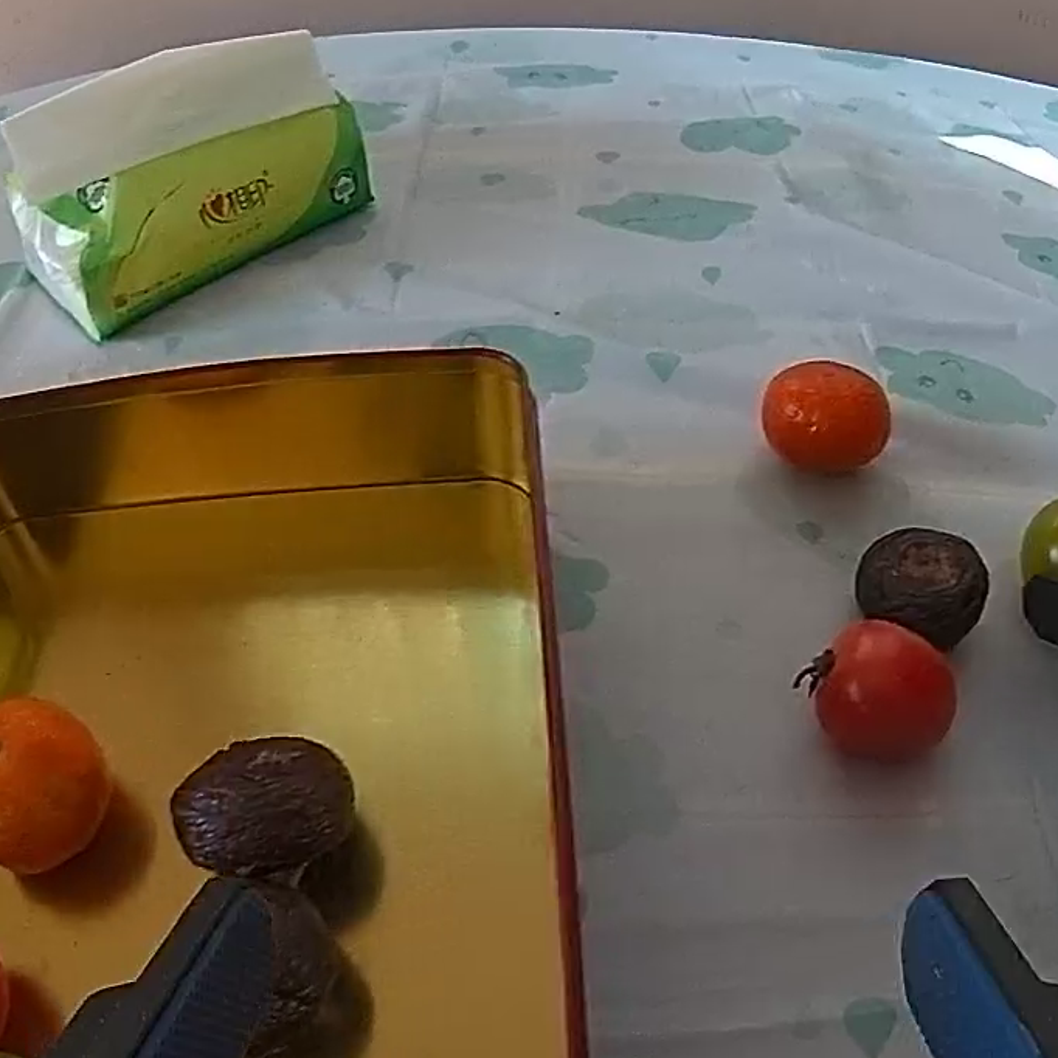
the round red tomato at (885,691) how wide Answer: That'd be about 3.4 cm.
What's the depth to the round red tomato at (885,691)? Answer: Approximately 20.5 cm.
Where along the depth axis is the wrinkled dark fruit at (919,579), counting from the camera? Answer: The camera is 23.1 cm from the wrinkled dark fruit at (919,579).
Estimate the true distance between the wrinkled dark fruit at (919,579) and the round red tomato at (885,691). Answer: approx 4.1 cm
